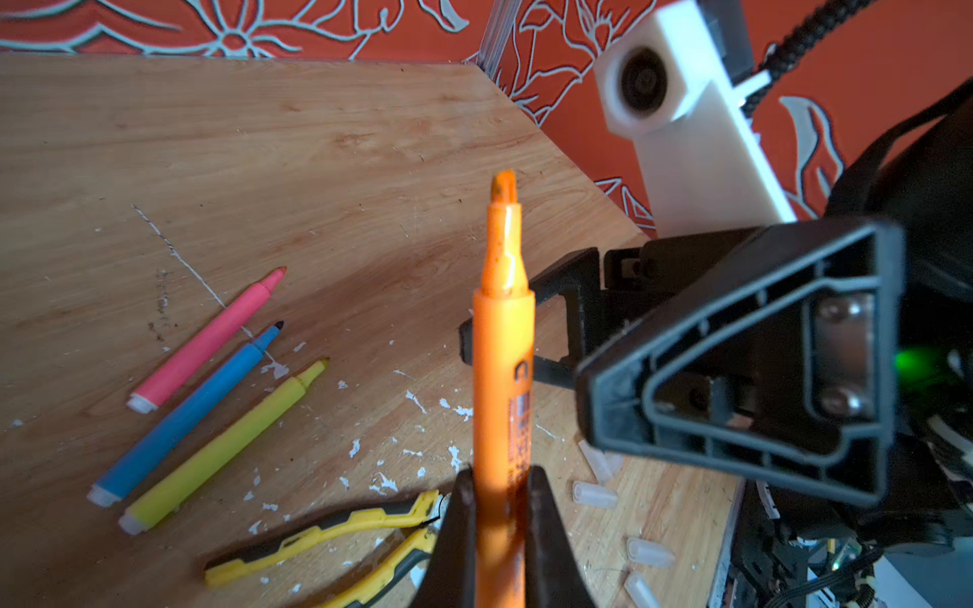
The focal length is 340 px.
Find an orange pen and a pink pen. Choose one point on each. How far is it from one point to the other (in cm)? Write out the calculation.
Orange pen: at (501, 298), depth ~ 7.7 cm
Pink pen: at (163, 383), depth ~ 20.8 cm
Gap in the image plane ~ 21.0 cm
Depth gap = 20.8 - 7.7 = 13.1 cm
Distance = sqrt(gap in the image plane**2 + depth gap**2) = sqrt(21.0**2 + 13.1**2) = 24.8 cm
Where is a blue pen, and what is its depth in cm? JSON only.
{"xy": [153, 448], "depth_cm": 19.1}
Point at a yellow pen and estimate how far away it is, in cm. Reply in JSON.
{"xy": [167, 495], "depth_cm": 18.4}
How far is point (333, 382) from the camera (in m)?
0.258
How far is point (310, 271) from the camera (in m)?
0.299
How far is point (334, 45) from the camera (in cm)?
50.6
